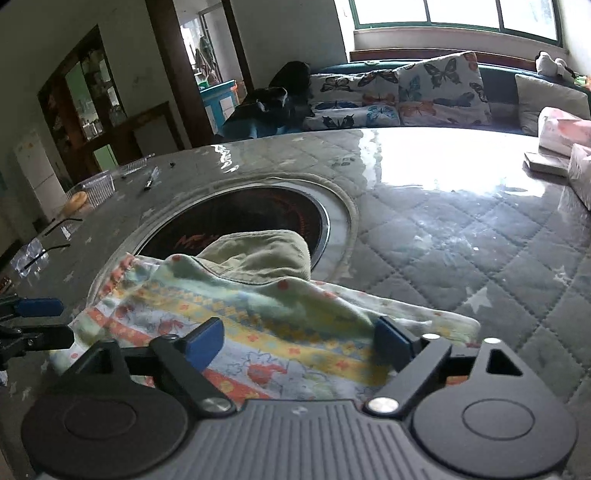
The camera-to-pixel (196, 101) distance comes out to 2.47m.
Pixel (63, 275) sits 0.32m from the camera.
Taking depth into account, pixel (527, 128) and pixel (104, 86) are 4.18m apart.
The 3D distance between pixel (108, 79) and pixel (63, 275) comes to 3.56m.
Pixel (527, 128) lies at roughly 1.16m from the camera.
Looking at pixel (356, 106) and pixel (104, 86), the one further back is pixel (104, 86).
